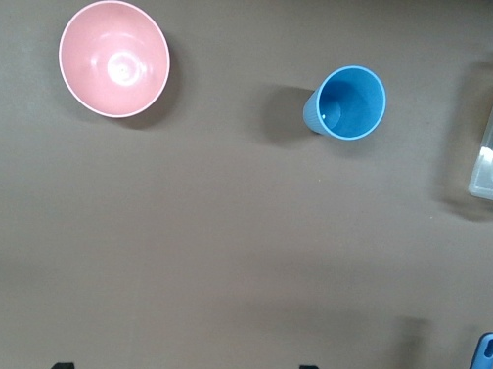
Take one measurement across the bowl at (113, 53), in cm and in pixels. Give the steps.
Physical size ≈ 13.7 cm
Opposite edges: (65, 83), (162, 34)
Size in pixels = √((162 − 65)² + (83 − 34)²) = 109 px
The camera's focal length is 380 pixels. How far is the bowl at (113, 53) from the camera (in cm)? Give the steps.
Distance = focal length × physical size / size in pixels = 380 × 13.7 / 109 = 47.8 cm
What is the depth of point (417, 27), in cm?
52.9
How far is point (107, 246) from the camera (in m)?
0.568
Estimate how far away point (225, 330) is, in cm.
60.9
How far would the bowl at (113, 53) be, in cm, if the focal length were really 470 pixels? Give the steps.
Distance = focal length × physical size / size in pixels = 470 × 13.7 / 109 = 59.1 cm
